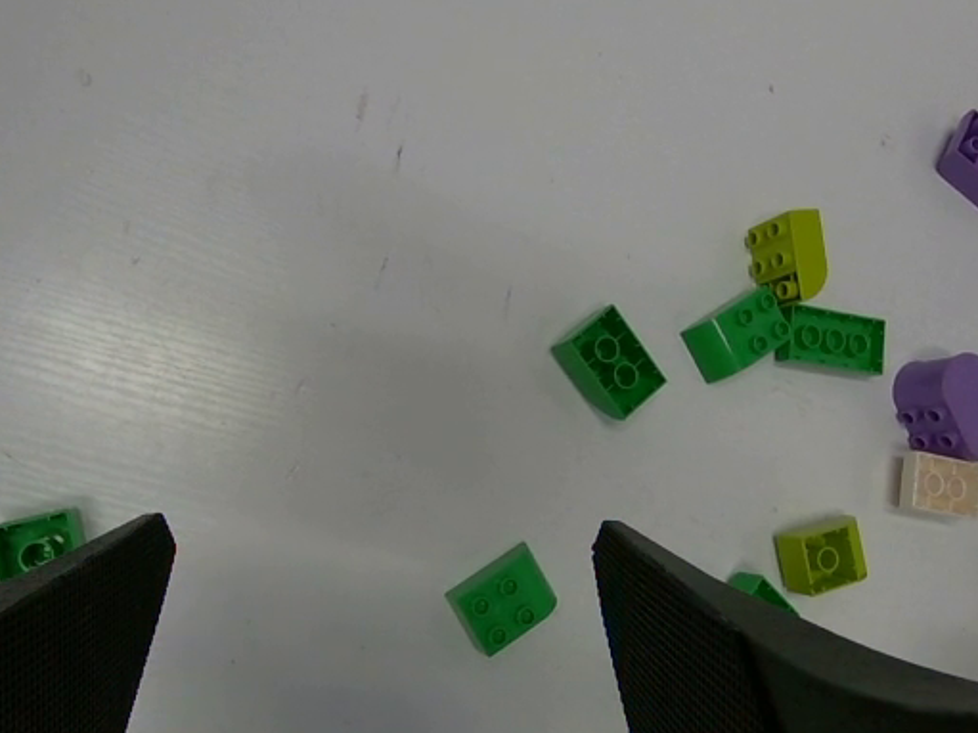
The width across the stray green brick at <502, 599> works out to 44 mm.
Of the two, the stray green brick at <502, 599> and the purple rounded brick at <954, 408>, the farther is the purple rounded brick.
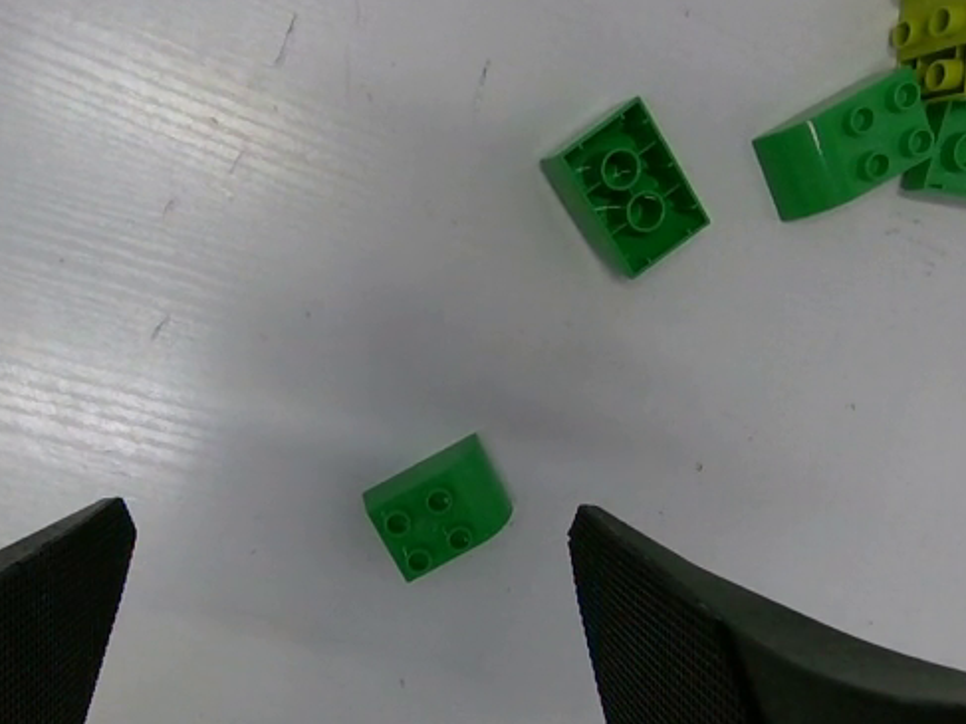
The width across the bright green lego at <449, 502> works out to 34 mm.
